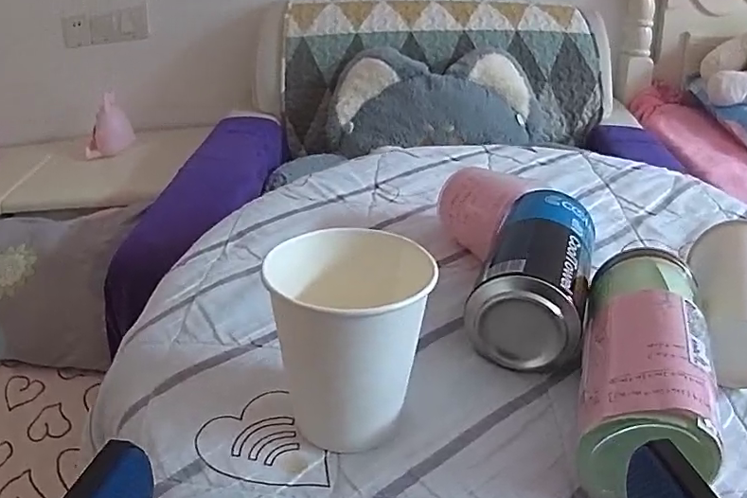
**Question:** If this photo were cut into a left photo and a right photo, which one, left or right, would the pink-and-green can at [648, 367] mostly fit into?
**Answer:** right

**Question:** To line the white paper cup up horizontally with the blue-and-black can at [532, 292] in the image, which way should it slide, left or right?
**Answer:** right

**Question:** If you index the photo as a matrix with rows counted from the top, does the blue-and-black can at [532, 292] sit in a later row than the pink-and-green can at [648, 367]?
**Answer:** no

**Question:** Scanning the image right to left, which of the blue-and-black can at [532, 292] or the pink-and-green can at [648, 367] would the arm reach last?
**Answer:** the blue-and-black can

